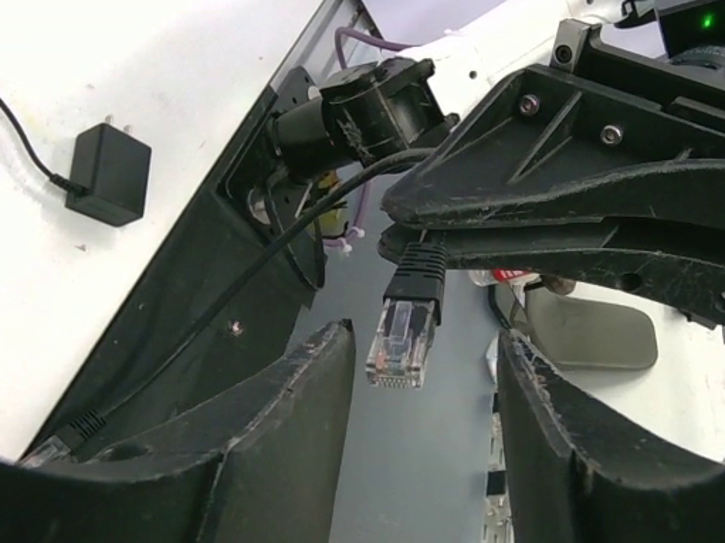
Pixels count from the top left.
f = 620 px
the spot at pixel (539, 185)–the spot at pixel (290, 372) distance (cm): 9.6
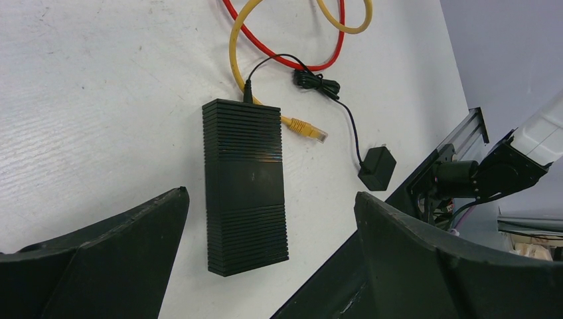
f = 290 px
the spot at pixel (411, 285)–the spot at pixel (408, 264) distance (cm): 0.6
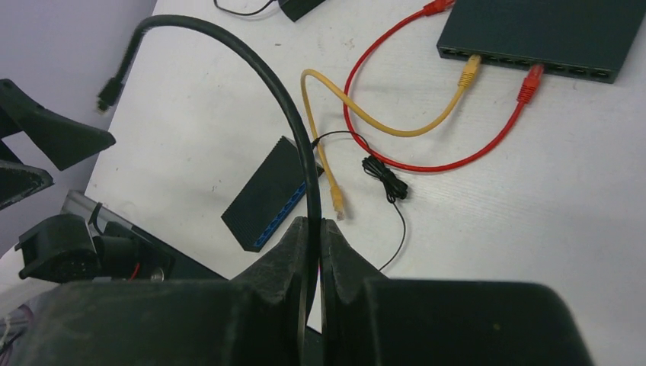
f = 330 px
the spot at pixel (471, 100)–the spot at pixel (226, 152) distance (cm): 34.2
